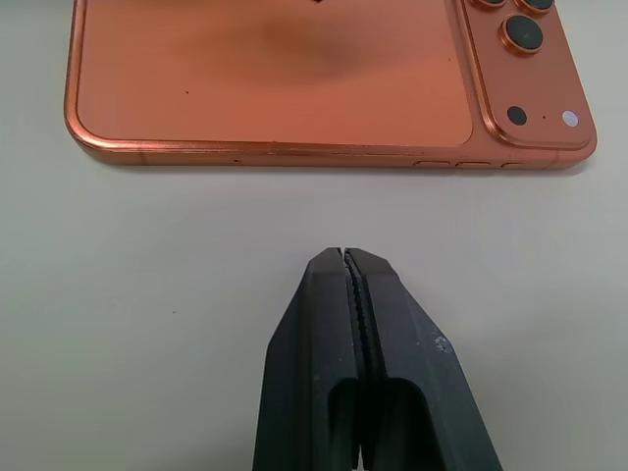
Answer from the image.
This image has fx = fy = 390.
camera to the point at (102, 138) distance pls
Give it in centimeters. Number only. 10.2
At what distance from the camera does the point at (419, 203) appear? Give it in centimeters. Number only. 12.0
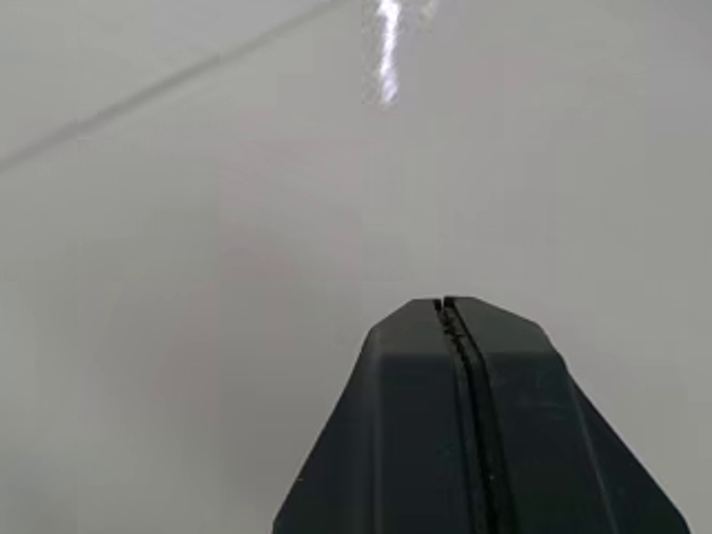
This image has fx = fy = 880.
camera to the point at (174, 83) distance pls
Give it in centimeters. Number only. 23.1
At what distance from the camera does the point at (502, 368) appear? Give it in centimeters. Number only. 7.3
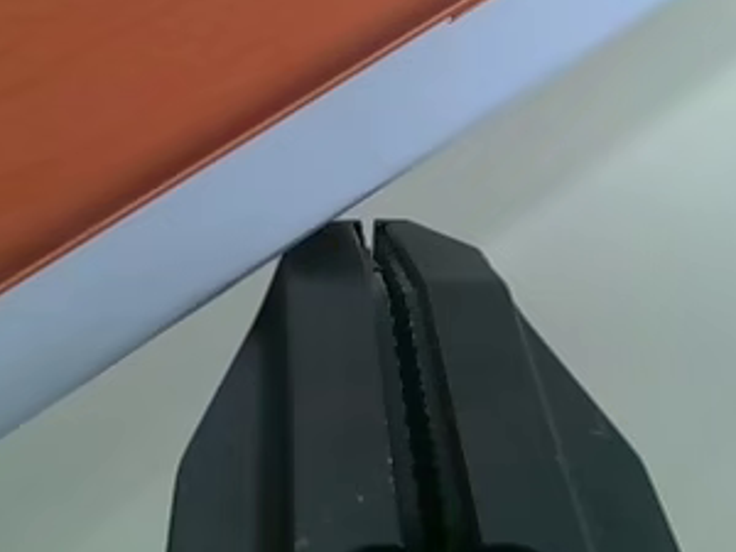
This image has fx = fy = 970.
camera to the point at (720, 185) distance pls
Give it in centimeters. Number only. 14.9
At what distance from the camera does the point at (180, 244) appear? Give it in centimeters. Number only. 8.4
